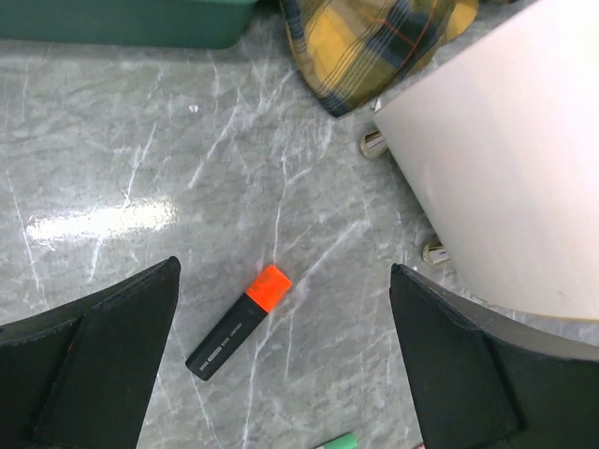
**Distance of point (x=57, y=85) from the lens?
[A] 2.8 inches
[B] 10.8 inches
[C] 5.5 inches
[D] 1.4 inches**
[B] 10.8 inches

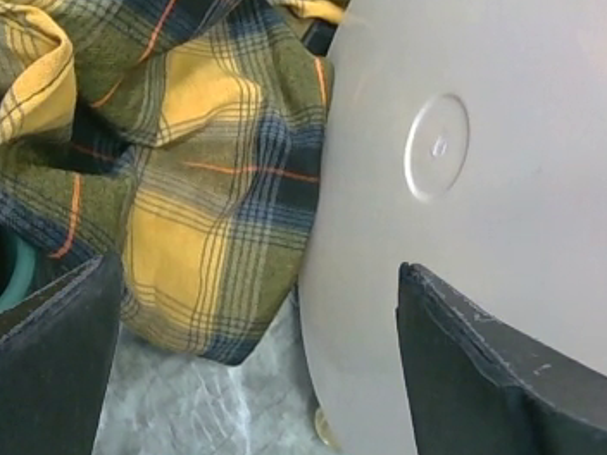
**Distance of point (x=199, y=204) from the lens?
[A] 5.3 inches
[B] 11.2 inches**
[B] 11.2 inches

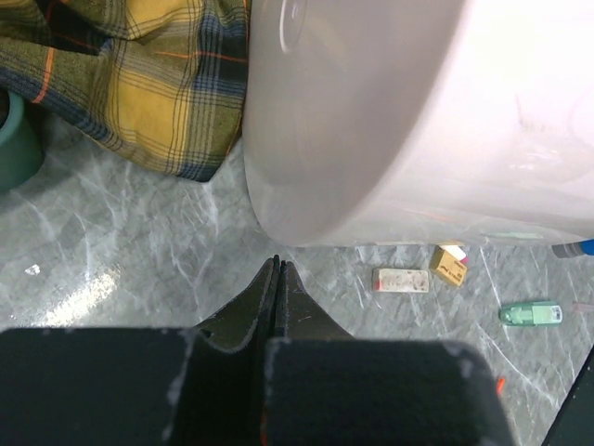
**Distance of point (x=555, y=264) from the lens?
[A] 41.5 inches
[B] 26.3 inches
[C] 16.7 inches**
[C] 16.7 inches

